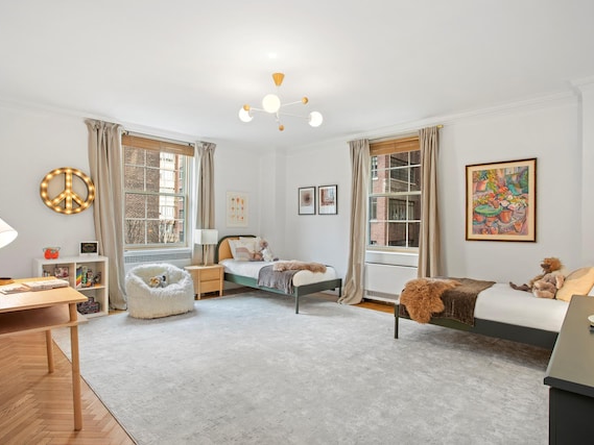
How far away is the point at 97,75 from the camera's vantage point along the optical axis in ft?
11.7

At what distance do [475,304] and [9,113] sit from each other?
18.2 ft

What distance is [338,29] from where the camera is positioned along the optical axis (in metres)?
2.70

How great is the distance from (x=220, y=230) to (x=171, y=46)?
12.8 feet

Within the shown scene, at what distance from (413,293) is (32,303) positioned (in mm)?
3160

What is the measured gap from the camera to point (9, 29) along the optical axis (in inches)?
108

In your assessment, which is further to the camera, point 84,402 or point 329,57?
point 329,57

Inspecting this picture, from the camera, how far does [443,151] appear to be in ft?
16.2

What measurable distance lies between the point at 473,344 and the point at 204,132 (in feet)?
15.6

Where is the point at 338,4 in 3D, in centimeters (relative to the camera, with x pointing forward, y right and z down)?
(240, 27, -144)

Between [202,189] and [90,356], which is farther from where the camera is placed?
[202,189]

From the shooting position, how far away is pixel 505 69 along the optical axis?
11.1 feet

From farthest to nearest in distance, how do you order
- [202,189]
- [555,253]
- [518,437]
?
[202,189], [555,253], [518,437]

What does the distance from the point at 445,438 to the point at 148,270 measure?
415 centimetres

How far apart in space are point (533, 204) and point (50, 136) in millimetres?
5947

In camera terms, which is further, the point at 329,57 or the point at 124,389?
the point at 329,57

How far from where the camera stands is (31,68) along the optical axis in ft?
11.3

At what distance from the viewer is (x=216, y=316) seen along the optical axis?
15.2 feet

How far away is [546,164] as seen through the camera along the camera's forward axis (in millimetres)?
4139

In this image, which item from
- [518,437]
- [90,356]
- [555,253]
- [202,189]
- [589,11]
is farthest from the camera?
[202,189]

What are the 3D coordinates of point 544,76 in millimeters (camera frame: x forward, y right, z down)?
(3564, 2409, -1424)

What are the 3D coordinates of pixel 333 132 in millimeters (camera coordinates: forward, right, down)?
(5842, 585, -1442)

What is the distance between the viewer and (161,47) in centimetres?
299
